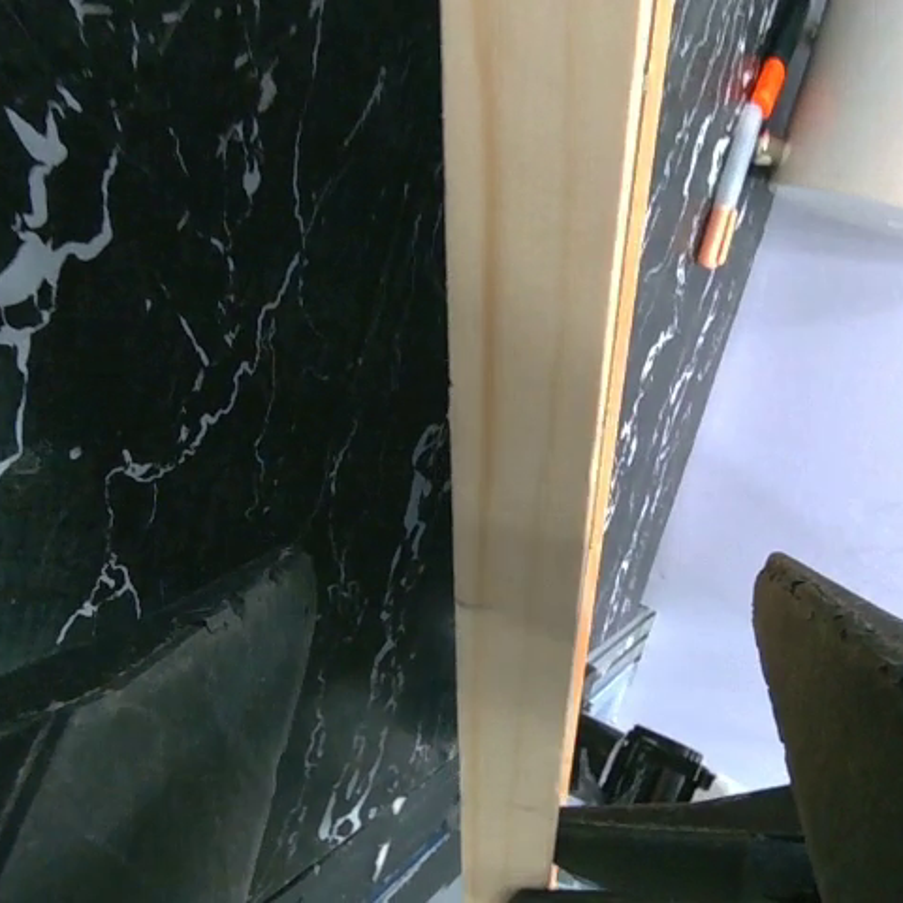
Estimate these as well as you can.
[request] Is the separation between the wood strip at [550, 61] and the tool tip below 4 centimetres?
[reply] no
